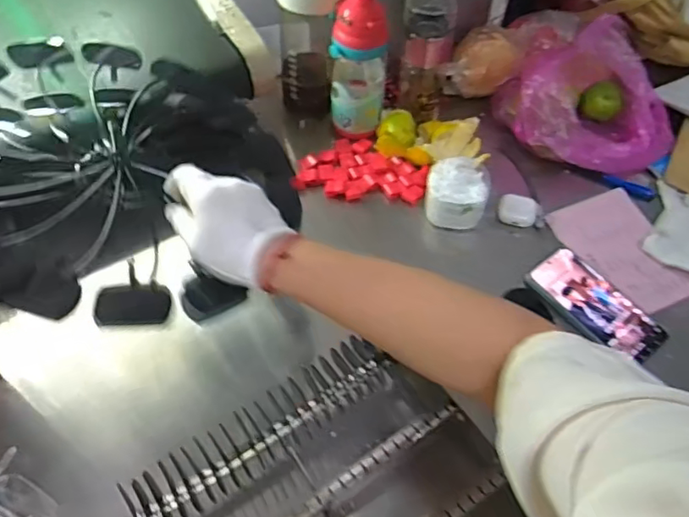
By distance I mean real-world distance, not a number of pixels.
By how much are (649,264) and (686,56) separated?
0.419 metres

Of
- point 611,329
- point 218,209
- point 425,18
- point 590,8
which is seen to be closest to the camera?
point 218,209

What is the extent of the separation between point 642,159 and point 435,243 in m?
0.319

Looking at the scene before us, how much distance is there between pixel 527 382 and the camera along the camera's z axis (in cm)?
38.3

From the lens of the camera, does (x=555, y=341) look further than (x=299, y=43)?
No

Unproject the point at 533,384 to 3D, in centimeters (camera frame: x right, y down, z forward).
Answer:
(12.4, 8.3, 37.7)

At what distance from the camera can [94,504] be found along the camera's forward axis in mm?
566

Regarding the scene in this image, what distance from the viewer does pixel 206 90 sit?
736 mm

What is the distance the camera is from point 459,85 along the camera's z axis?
894mm

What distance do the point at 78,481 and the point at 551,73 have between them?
743 millimetres

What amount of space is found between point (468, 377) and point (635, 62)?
653mm

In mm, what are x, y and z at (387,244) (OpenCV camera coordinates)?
(61, -20, 818)

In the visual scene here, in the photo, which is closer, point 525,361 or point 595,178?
point 525,361

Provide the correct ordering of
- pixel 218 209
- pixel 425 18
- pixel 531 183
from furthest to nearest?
1. pixel 531 183
2. pixel 425 18
3. pixel 218 209

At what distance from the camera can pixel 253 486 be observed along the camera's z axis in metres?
0.619

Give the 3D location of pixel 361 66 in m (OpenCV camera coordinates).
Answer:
(0.023, -0.261, 0.790)

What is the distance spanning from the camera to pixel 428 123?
33.35 inches

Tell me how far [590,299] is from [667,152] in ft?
0.977

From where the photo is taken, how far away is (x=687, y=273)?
0.703 m

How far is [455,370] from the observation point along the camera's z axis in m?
0.438

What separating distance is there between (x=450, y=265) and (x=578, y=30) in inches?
17.33

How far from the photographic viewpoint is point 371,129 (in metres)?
0.857

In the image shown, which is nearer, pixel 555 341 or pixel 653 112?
pixel 555 341
